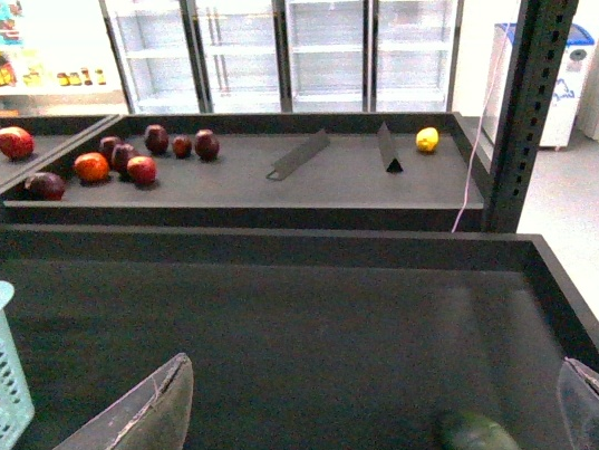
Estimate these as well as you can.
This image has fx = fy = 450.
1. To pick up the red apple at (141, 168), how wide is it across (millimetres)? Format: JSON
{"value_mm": 75}
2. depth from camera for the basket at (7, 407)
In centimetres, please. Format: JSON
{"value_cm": 51.4}
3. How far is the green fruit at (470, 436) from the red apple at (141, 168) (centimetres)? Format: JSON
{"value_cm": 106.8}
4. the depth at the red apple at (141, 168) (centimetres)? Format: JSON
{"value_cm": 118.1}
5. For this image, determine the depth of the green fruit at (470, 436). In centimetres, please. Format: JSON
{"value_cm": 49.3}
